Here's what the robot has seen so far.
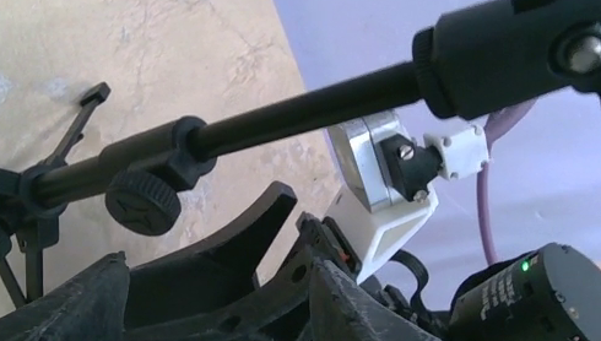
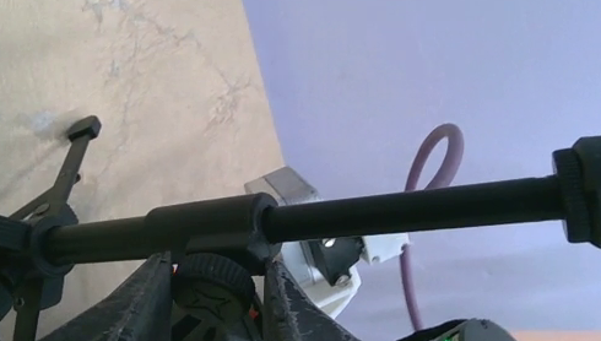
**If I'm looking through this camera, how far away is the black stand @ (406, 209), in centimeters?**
About 13.3 cm

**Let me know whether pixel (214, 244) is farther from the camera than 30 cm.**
No

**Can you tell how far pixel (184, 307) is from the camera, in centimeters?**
About 13.7 cm

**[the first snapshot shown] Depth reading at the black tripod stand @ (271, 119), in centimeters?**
About 15.2 cm

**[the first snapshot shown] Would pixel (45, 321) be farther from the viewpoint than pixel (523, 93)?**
No

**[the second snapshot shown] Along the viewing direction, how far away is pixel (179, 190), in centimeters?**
About 37.8 cm

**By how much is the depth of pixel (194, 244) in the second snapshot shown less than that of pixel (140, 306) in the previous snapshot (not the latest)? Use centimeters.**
8.3 cm

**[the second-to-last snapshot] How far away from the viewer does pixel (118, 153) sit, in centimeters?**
About 17.5 cm

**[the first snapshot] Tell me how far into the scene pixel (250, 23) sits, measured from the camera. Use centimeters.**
About 48.9 cm

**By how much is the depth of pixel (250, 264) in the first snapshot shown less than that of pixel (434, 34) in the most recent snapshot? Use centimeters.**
25.1 cm

